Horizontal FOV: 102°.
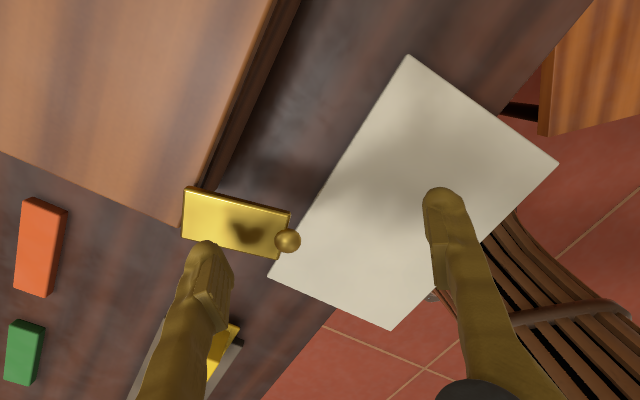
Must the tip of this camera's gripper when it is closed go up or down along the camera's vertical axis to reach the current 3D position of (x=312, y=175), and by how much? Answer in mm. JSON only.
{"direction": "up", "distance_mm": 40}

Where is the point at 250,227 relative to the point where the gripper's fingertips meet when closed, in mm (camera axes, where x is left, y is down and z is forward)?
(41, -4, 15)

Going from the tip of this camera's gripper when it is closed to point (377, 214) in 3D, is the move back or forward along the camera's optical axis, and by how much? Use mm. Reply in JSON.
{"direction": "forward", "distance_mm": 88}

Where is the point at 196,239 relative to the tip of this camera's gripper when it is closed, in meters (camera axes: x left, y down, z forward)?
(0.074, 0.004, 0.019)

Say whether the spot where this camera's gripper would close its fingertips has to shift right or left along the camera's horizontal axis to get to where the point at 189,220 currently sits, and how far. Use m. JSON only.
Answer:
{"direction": "left", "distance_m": 0.075}

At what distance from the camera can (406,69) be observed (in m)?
0.18

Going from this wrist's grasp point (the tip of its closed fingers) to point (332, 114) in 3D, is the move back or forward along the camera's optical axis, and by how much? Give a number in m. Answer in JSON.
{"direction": "forward", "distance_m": 0.060}

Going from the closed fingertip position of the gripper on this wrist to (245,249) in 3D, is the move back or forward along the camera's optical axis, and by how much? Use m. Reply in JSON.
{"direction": "forward", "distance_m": 0.022}

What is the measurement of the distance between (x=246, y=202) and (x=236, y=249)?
3.2cm

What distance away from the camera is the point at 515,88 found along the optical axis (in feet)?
0.61

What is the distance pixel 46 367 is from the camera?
1.058ft

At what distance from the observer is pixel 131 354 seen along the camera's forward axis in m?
0.31

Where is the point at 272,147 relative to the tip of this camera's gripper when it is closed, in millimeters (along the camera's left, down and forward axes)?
(38, -61, 71)

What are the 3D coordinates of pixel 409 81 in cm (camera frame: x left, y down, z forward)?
(-6.1, -8.1, 17.9)

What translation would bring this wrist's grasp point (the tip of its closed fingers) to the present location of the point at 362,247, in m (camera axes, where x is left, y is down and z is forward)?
(-0.038, 0.024, 0.102)

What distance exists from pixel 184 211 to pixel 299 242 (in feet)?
0.22

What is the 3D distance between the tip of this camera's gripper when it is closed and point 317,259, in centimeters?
11.4

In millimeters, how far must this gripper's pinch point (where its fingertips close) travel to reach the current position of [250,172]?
107

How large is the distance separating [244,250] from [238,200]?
0.106ft

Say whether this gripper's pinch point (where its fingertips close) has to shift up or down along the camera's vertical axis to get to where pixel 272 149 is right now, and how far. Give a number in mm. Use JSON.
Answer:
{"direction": "up", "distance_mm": 59}
